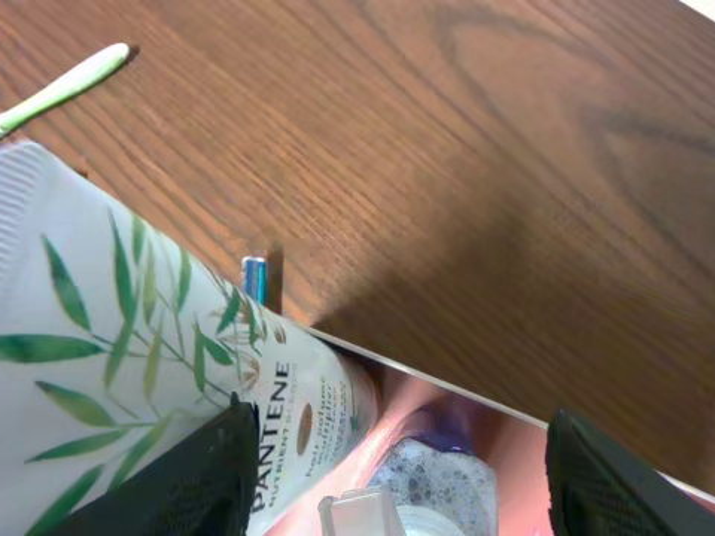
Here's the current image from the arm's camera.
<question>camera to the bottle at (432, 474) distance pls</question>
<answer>Its depth is about 14.7 cm.</answer>
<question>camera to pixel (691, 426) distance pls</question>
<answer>The camera is 23.0 cm from pixel (691, 426).</answer>
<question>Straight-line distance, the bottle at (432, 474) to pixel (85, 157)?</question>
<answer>~26.8 cm</answer>
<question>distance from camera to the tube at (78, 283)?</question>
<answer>Somewhere near 6.7 cm.</answer>
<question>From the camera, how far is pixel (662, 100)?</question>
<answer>Close to 26.6 cm.</answer>
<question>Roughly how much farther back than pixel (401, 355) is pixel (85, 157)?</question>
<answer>Close to 4.4 cm.</answer>
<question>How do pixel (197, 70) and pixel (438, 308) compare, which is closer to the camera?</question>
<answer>The closer one is pixel (438, 308).</answer>
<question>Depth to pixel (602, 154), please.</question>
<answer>Roughly 26.4 cm.</answer>
